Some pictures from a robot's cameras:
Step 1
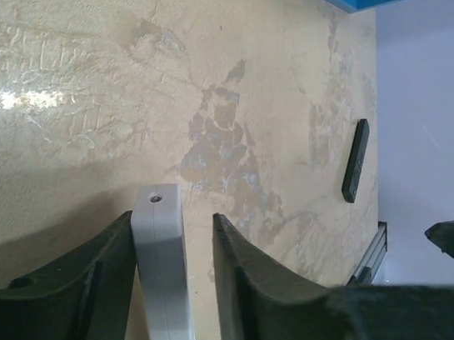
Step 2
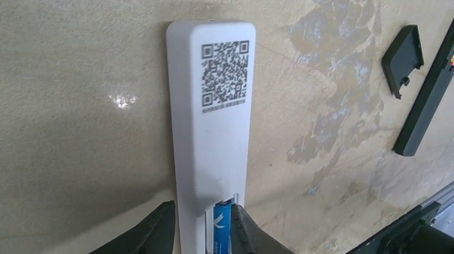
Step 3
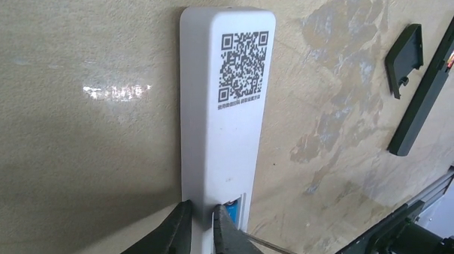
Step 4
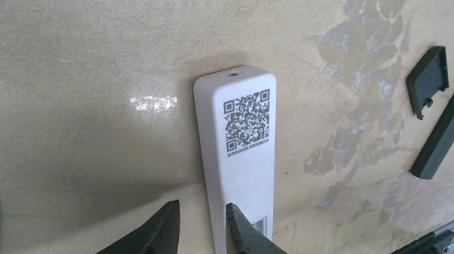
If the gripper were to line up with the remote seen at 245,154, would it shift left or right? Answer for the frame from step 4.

Confirmed: right.

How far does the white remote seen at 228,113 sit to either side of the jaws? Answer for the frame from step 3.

It comes to 13 mm right.

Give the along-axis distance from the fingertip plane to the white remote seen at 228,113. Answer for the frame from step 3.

14 mm forward.

